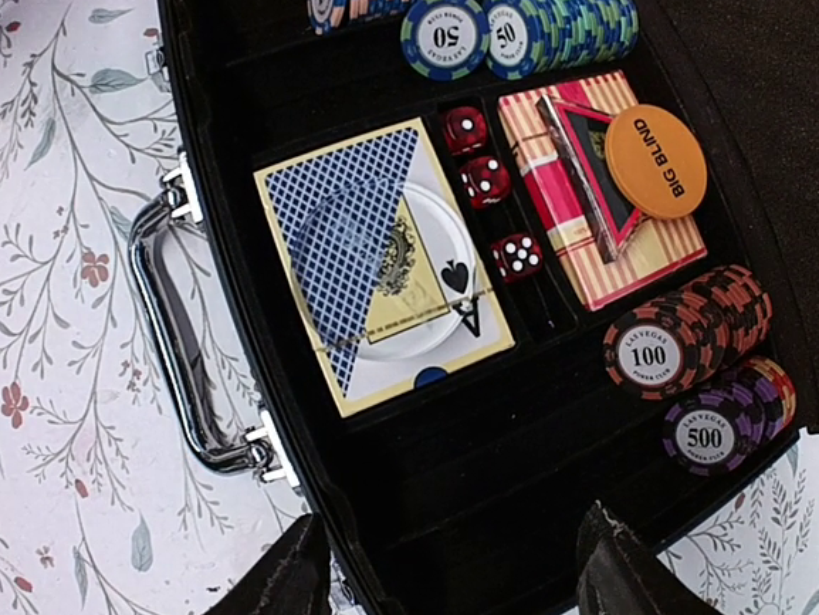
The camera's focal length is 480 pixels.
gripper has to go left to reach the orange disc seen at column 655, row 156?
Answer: No
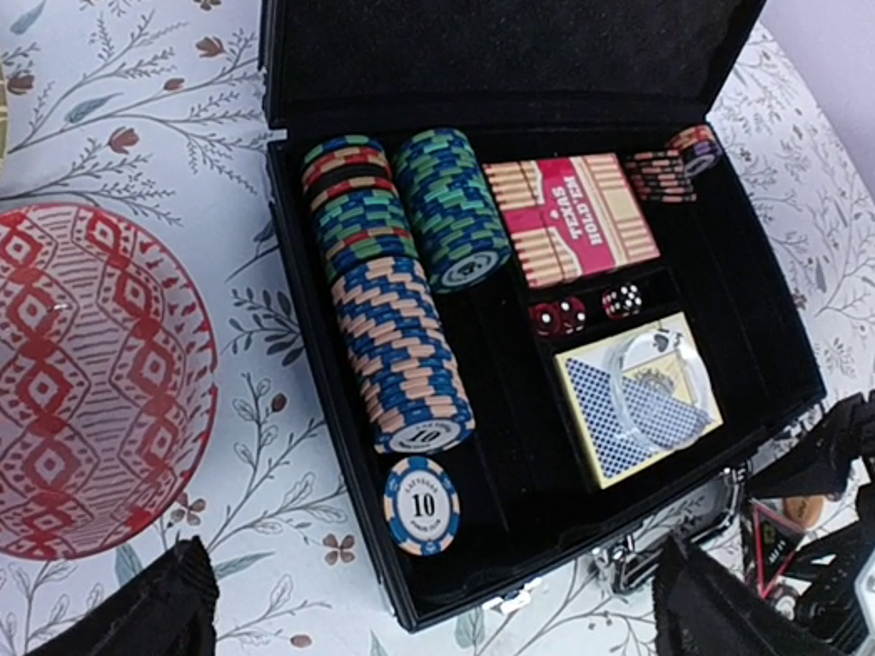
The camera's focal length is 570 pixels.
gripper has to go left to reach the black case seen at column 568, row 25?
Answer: No
